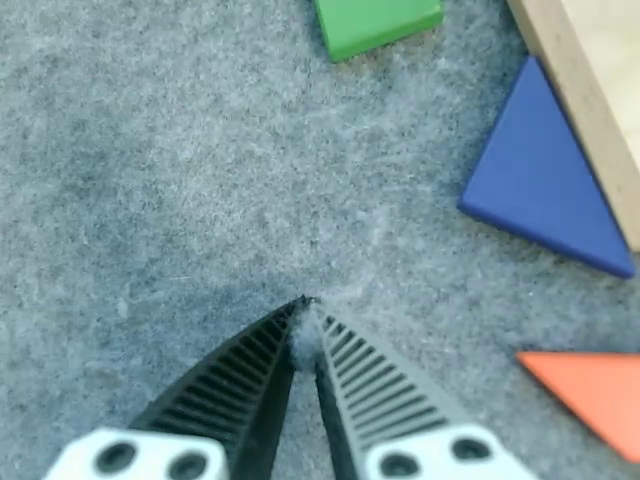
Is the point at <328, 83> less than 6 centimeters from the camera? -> No
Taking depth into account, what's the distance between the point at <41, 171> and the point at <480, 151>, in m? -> 0.144 meters
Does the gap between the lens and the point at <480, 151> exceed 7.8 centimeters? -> Yes
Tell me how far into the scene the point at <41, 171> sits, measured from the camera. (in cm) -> 15.6 centimeters
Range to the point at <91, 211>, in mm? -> 151 millimeters
